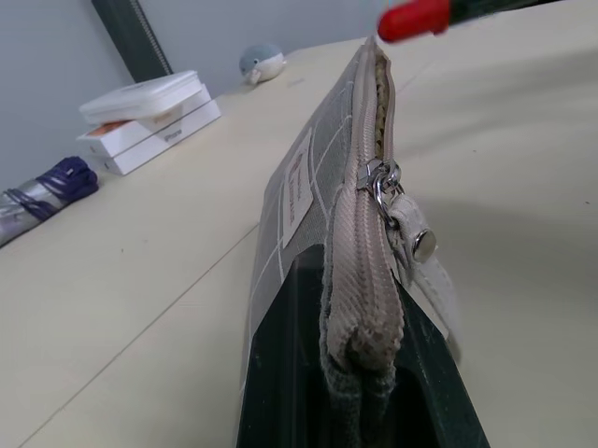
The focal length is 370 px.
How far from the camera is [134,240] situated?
0.333 meters

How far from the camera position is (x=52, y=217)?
45.3cm

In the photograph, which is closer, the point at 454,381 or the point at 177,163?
the point at 454,381

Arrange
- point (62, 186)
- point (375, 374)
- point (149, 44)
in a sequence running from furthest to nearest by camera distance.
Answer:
point (149, 44)
point (62, 186)
point (375, 374)

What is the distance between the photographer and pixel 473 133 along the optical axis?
288mm

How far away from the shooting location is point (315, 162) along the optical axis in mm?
134

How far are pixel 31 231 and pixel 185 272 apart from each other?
0.966 ft

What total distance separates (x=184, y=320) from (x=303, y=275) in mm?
173

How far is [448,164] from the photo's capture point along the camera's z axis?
0.264 m

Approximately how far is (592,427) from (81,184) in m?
0.522

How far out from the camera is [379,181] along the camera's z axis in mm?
83

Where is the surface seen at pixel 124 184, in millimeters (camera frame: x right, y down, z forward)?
(-222, -53, 474)

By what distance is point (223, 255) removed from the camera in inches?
10.58

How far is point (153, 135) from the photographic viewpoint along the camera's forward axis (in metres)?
0.514

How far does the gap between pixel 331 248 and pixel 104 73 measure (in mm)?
933

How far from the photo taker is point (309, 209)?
0.128 m

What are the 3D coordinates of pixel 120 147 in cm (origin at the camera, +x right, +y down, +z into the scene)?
(-23.5, -10.4, 48.8)

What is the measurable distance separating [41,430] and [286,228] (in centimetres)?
17.2

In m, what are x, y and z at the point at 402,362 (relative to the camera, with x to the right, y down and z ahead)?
(0.017, 0.022, 0.059)

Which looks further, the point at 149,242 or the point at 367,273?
the point at 149,242

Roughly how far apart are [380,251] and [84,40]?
942 mm

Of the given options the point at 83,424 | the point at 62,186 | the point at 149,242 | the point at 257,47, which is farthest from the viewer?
the point at 257,47

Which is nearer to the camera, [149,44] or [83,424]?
[83,424]
